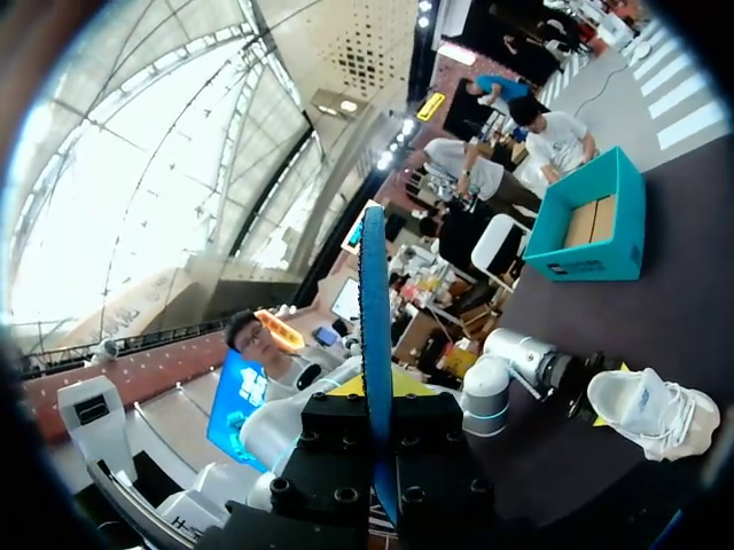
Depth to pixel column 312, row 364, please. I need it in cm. 96.4
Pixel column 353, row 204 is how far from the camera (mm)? 7169
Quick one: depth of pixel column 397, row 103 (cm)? 519.5
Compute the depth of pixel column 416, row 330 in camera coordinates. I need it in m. 2.686
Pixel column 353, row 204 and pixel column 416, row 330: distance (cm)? 551.7
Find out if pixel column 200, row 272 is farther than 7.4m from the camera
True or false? false
